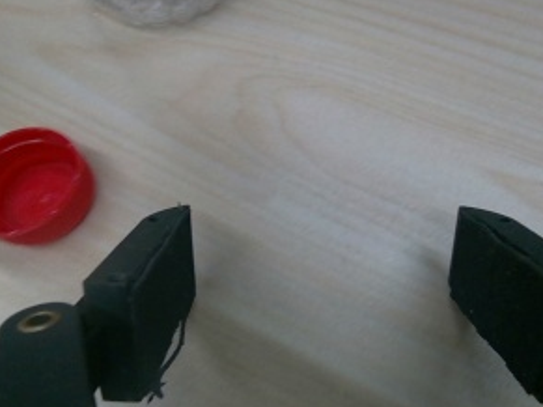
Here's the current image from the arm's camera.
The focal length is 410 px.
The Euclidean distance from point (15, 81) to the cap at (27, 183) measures four centimetres.
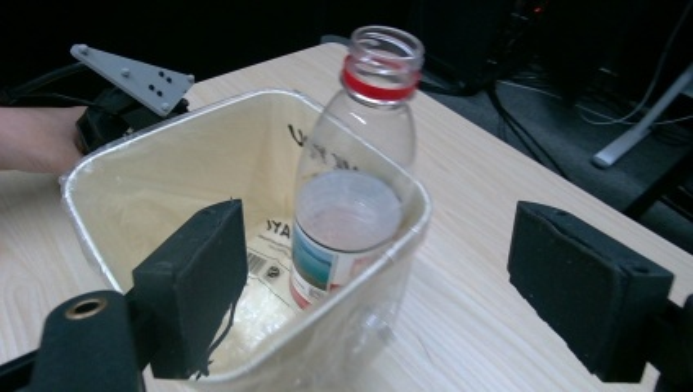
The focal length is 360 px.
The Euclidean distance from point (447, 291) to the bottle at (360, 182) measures twenty-one centimetres.
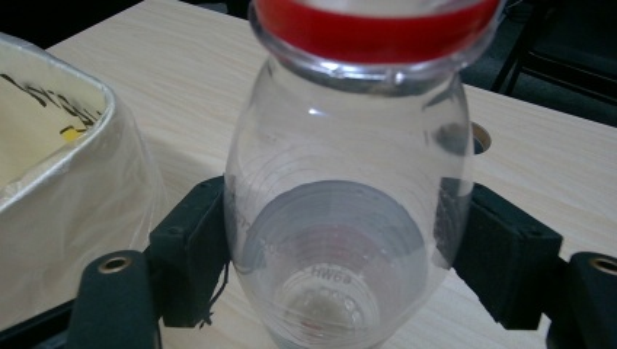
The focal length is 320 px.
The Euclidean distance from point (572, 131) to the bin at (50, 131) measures forty-six centimetres.
